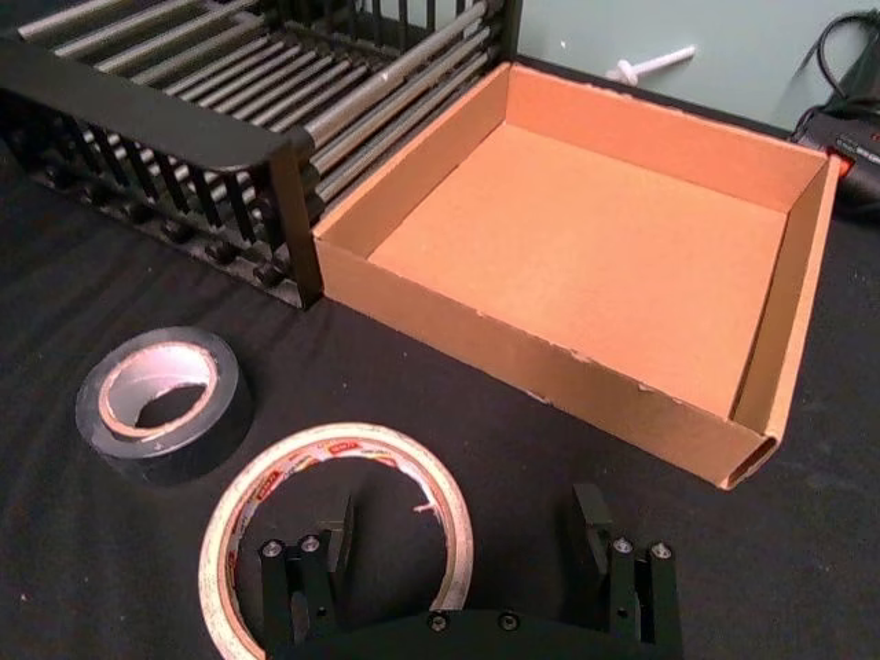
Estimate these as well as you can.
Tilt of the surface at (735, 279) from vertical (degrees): 89°
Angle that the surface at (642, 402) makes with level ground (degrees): 88°
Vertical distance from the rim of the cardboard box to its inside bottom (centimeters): 3.9 cm
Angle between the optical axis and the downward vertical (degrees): 40°
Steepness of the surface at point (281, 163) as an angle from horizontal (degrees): 90°
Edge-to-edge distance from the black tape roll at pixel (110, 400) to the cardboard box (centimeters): 5.5 cm
